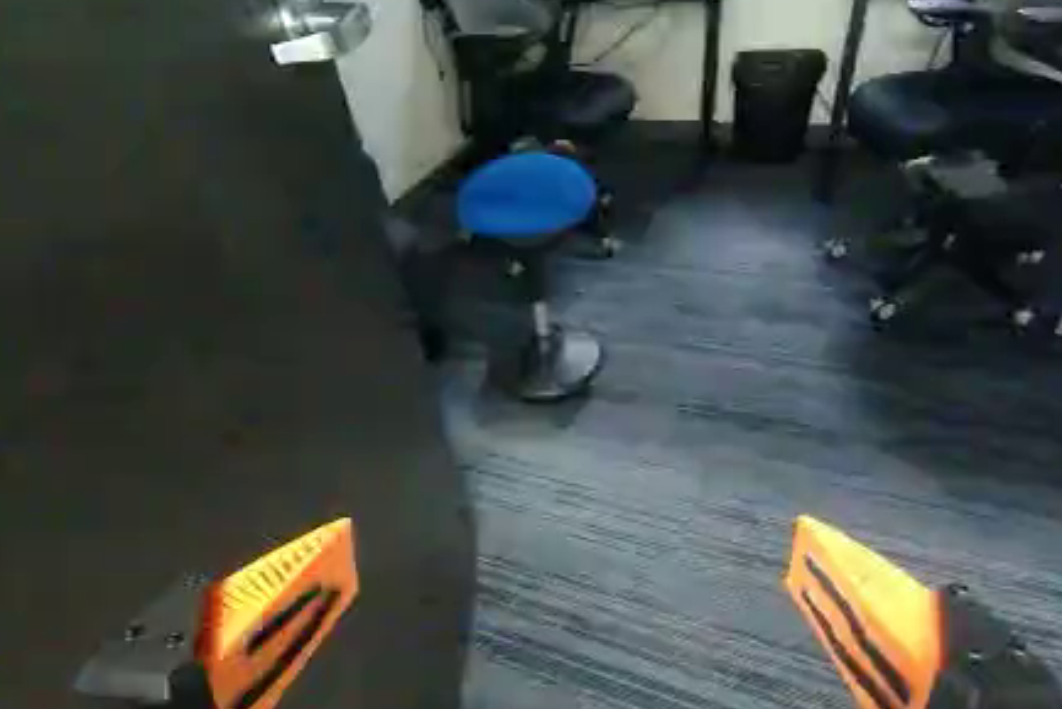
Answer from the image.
Query: What would you say the width of the bin @ (778, 99) is? Reply in plain English.
Result: Around 0.32 m across.
Query: farther from camera: the blue stool @ (526, 199) or the dark door @ (69, 280)? Reply in plain English.
Result: The blue stool, I'd say.
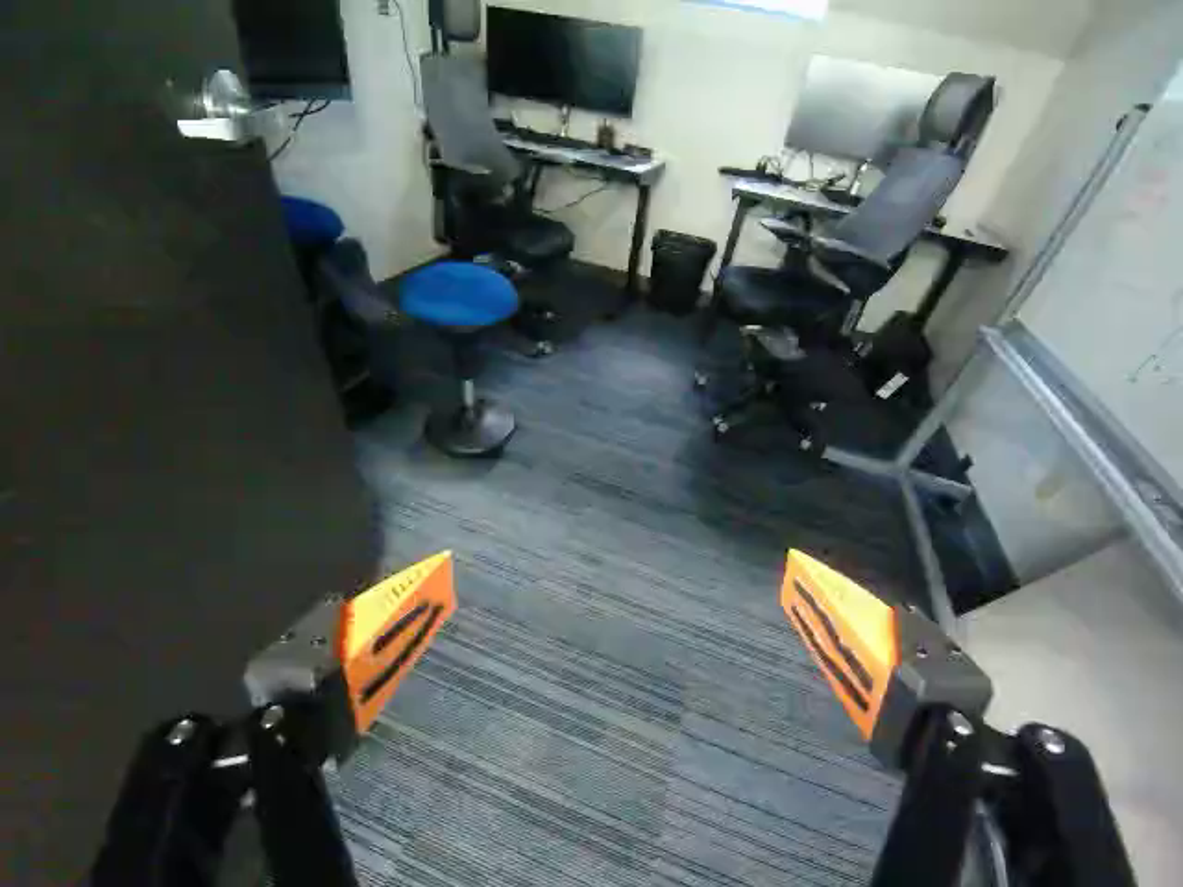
Query: What would you say the width of the black bin @ (682, 272) is? Reply in plain English.
Result: Around 0.31 m across.
Query: farther from camera: the door @ (165, 409) or the blue-topped stool @ (457, 294)? Reply in plain English.
Result: The blue-topped stool, I'd say.
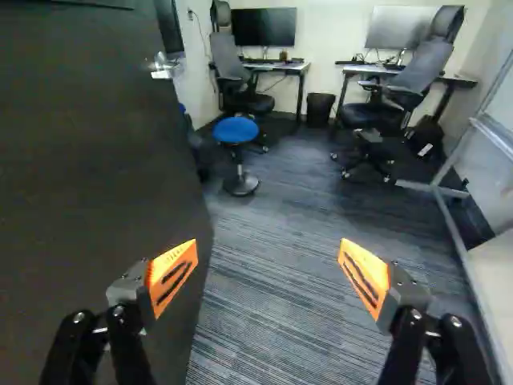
Query: farther from camera: the blue stool @ (235, 129) or the bin @ (321, 108)? Reply in plain English.
Result: The bin, I'd say.
